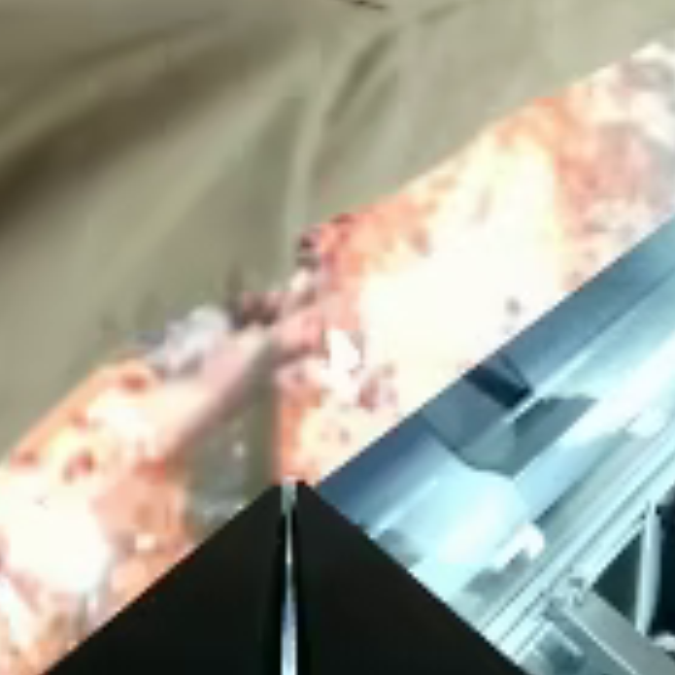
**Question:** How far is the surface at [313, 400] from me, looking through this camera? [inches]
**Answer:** Its depth is about 18.6in.

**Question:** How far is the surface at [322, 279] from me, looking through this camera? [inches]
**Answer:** Its depth is about 17.6in.

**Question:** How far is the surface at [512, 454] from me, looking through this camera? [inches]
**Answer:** Its depth is about 25.3in.

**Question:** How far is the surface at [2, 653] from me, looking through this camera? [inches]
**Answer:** Its depth is about 14.3in.

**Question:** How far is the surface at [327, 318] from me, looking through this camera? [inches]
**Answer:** Its depth is about 18.2in.

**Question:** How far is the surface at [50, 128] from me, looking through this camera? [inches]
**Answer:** Its depth is about 11.2in.

